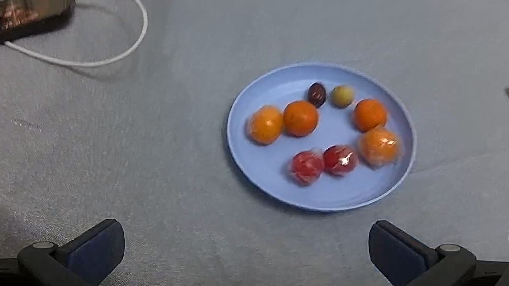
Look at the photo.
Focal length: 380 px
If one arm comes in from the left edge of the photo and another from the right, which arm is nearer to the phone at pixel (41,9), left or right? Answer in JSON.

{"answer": "left"}

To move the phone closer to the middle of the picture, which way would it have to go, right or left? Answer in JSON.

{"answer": "right"}

